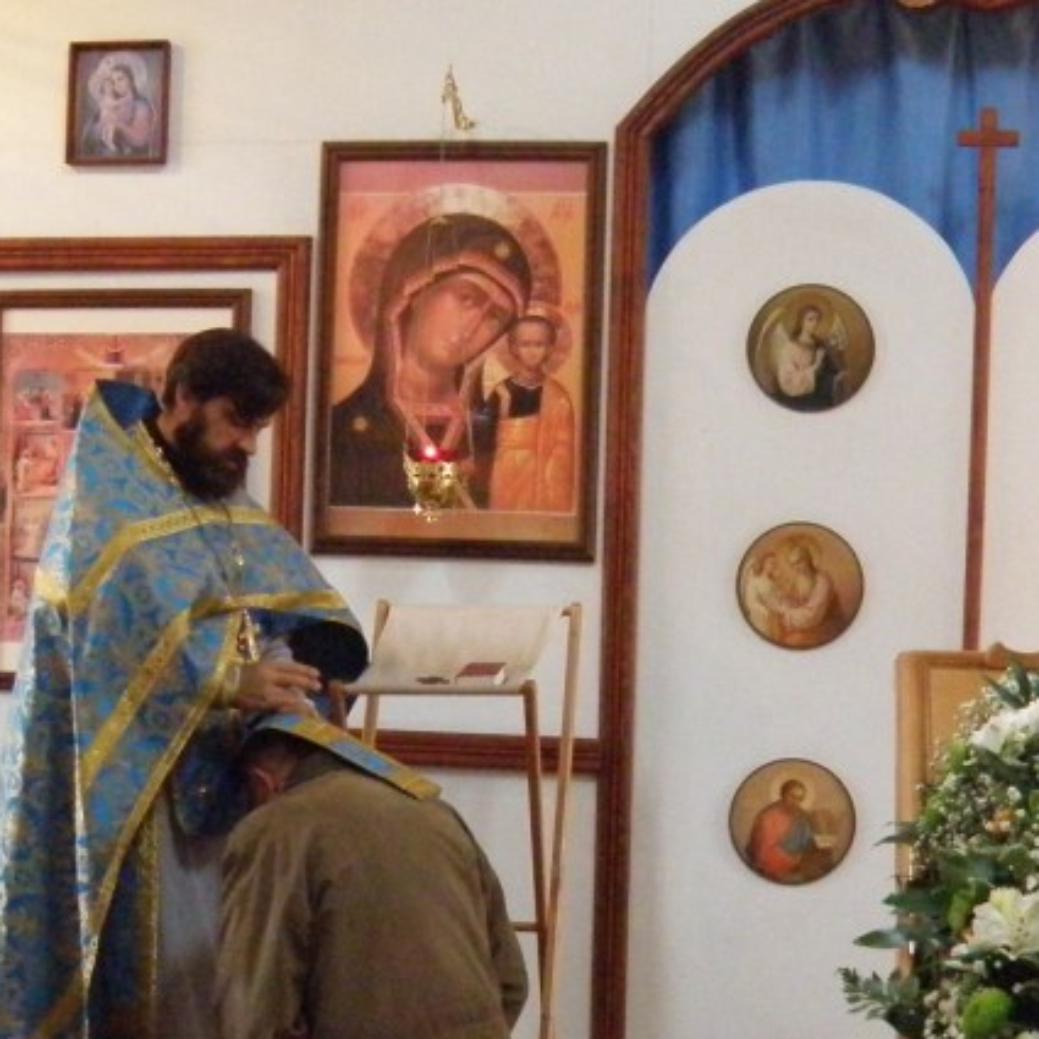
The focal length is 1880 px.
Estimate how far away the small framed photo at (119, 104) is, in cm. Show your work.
Endpoints: (119, 41), (119, 168)
Real size ≈ 30.9 cm
Apparent size = 168 − 41 = 127 px
Depth = focal length × real size ÷ apparent size = 1880 × 30.9 ÷ 127 = 457.4 cm
